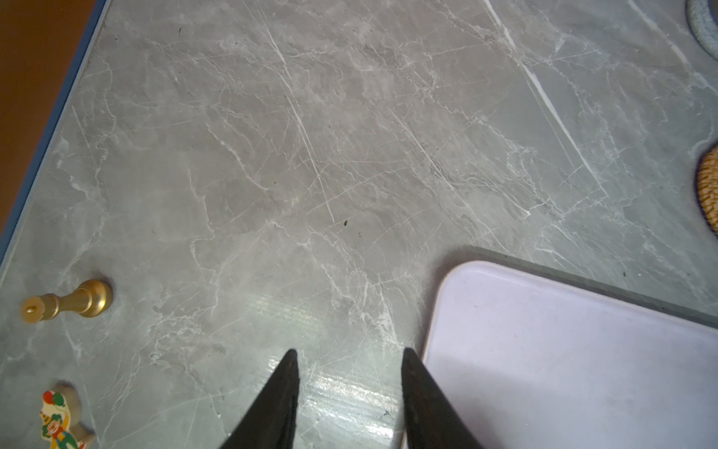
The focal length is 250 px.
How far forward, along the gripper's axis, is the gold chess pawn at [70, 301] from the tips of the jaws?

Estimated 8.5 cm.

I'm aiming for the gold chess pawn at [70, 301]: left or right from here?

Left!

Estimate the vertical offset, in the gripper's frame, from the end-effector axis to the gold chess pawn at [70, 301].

It's 5.3 cm down in the gripper's frame.

